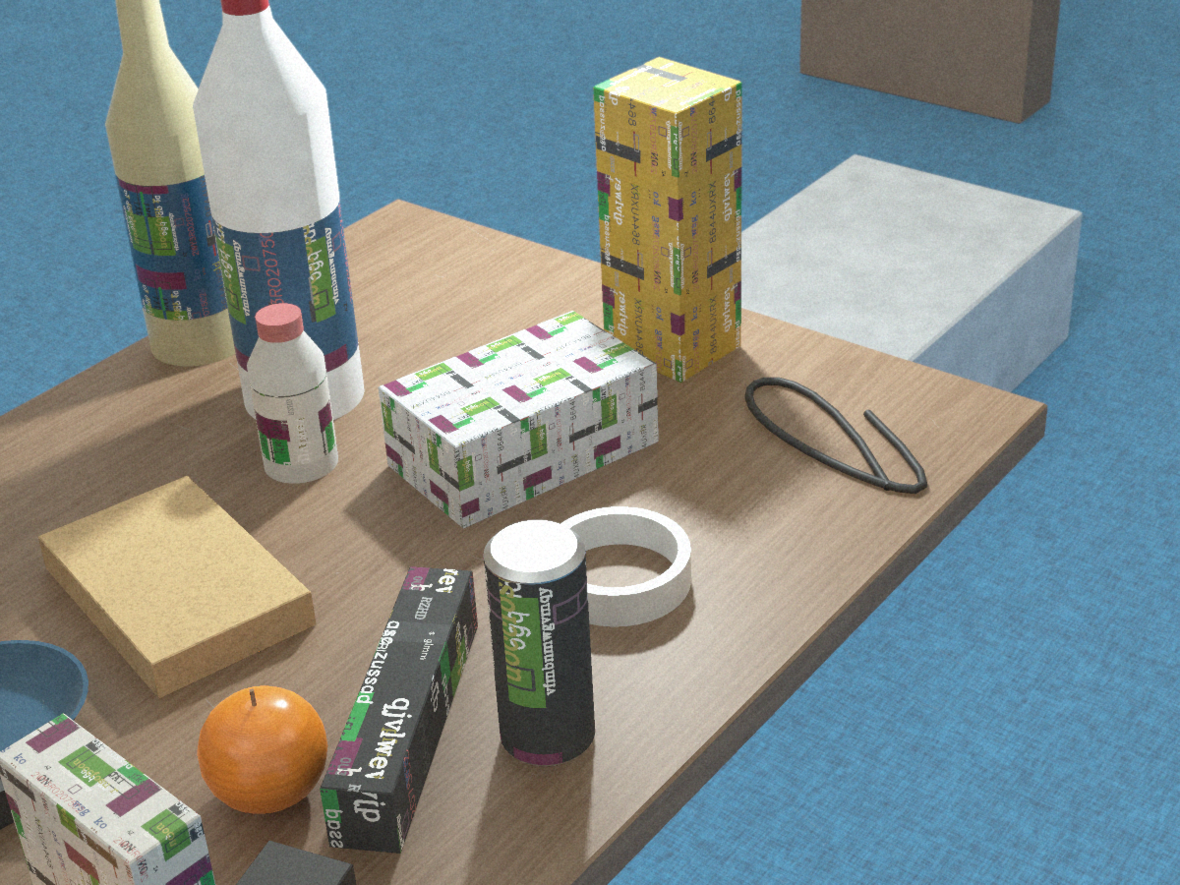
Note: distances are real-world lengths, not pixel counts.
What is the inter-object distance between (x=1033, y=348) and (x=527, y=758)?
1818 millimetres

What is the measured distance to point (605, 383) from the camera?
1.20 metres

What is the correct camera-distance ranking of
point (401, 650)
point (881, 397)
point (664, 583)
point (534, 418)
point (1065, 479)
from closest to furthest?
point (401, 650), point (664, 583), point (534, 418), point (881, 397), point (1065, 479)

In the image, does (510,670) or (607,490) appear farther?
(607,490)

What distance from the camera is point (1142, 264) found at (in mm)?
2933

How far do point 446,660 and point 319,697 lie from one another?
85 mm

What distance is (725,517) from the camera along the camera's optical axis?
46.27 inches

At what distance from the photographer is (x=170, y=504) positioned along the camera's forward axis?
1.17 m

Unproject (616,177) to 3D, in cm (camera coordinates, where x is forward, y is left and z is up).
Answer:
(127.1, -1.8, 18.7)

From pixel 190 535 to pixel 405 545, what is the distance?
136 mm

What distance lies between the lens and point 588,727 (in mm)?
985

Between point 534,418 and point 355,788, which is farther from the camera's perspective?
point 534,418

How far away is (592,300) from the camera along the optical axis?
1429mm

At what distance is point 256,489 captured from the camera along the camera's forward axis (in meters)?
1.23

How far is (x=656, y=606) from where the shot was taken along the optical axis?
1085mm

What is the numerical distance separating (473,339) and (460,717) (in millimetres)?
431

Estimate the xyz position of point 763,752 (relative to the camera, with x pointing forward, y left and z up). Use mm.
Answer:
(2013, -194, -347)
